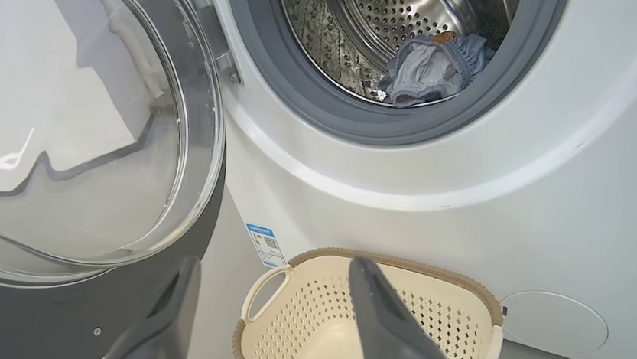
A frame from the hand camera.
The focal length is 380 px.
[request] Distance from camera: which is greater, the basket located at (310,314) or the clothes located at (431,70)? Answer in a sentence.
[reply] Of the pair the basket located at (310,314) and the clothes located at (431,70), the one farther out is the basket.
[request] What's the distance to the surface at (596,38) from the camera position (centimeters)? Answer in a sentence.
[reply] The surface at (596,38) lies at roughly 29.7 cm from the camera.
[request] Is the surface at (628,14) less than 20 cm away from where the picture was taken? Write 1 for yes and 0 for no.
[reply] 0
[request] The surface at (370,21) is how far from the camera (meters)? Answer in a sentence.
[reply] Relative to the camera, the surface at (370,21) sits at a depth of 0.682 m.
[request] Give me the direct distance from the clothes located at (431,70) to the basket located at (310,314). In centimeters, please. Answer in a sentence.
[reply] The distance from the clothes located at (431,70) to the basket located at (310,314) is 37.3 cm.
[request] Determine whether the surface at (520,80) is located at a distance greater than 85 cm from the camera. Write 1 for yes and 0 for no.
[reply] 0
